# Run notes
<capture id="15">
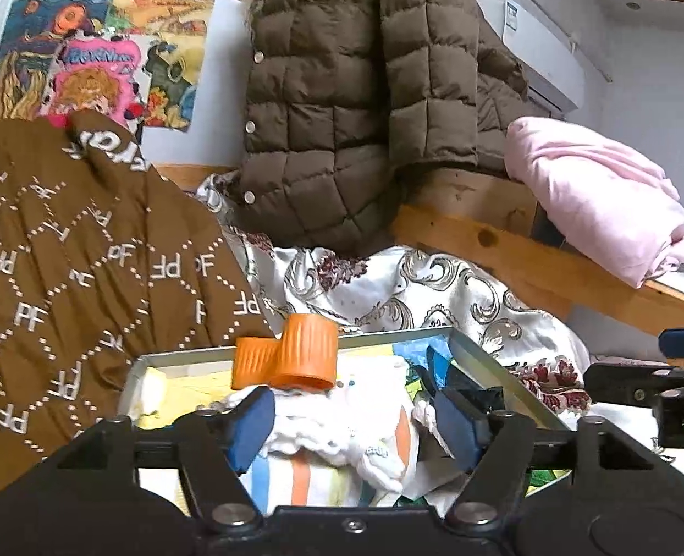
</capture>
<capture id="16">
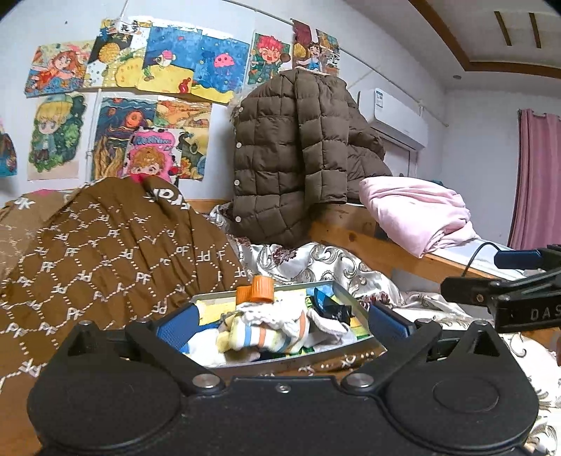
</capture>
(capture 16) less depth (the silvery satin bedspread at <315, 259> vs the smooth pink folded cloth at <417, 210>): The smooth pink folded cloth.
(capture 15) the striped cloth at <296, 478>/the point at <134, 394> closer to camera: The striped cloth at <296, 478>.
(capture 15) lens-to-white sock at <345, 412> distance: 10 inches.
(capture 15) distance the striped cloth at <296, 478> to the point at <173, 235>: 13 inches.
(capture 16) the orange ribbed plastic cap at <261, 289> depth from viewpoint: 18 inches.
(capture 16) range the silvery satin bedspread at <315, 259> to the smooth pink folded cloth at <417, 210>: 12 inches.
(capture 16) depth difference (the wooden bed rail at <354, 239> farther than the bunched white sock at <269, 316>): 12 inches.
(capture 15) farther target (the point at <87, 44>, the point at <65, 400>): The point at <87, 44>.
